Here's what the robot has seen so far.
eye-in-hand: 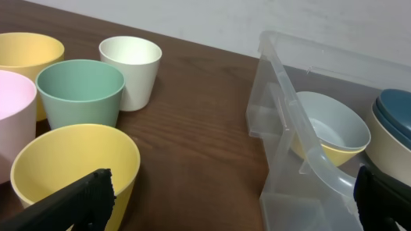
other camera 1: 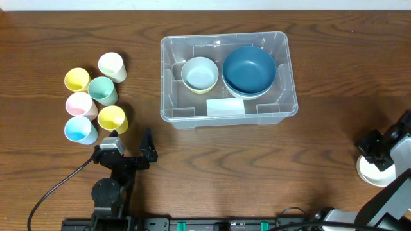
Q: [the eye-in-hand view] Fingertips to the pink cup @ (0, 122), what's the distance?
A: around 191 millimeters
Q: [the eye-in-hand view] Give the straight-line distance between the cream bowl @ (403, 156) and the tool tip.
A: around 315 millimeters
